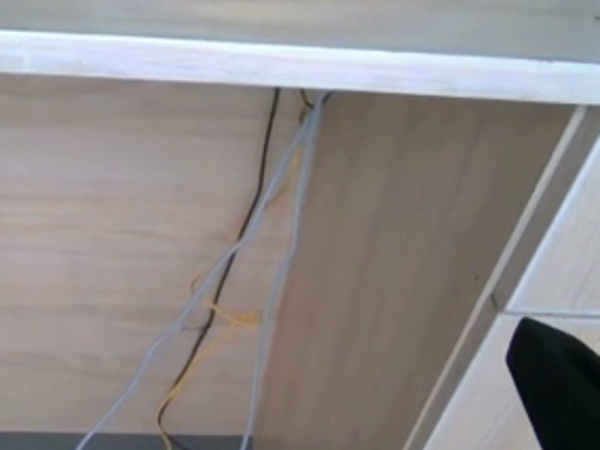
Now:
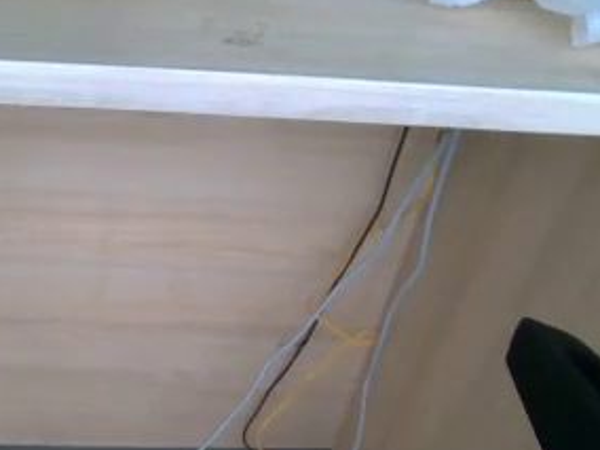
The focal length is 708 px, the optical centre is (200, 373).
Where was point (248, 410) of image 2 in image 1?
[152, 396]
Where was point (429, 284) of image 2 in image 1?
[307, 264]
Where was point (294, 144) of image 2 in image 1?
[166, 124]
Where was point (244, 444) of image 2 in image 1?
[159, 430]
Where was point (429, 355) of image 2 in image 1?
[306, 336]
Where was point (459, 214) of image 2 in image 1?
[324, 192]
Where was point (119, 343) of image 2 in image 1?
[23, 326]
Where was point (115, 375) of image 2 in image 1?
[24, 358]
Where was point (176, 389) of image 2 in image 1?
[87, 373]
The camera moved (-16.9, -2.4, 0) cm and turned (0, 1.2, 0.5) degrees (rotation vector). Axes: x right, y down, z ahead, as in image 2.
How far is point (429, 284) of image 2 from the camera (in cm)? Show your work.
Match in image 1: (307, 264)
Lens distortion: small
Corrected for the turn = (307, 264) rotated by (0, -1.2, -0.5) degrees = (291, 263)
Disparity in x = 291 - 429 = -138 px
Pixels from centre = 291 - 200 = 91 px
Depth = (focal length * move right - pixels from centre * move ahead) / disparity = (708 * (-16.9) - 91 * 0) / (-138) = (-11965.2 - 0) / (-138) = -11965.2 / (-138) = 86.7 cm
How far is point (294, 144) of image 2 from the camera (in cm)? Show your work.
Match in image 1: (166, 124)
Lens distortion: small
Corrected for the turn = (166, 124) rotated by (0, -1.2, -0.5) degrees = (149, 124)
Disparity in x = 149 - 294 = -145 px
Pixels from centre = 149 - 200 = -51 px
Depth = (focal length * move right - pixels from centre * move ahead) / disparity = (708 * (-16.9) - (-51) * 0) / (-145) = (-11965.2 - 0) / (-145) = -11965.2 / (-145) = 82.5 cm
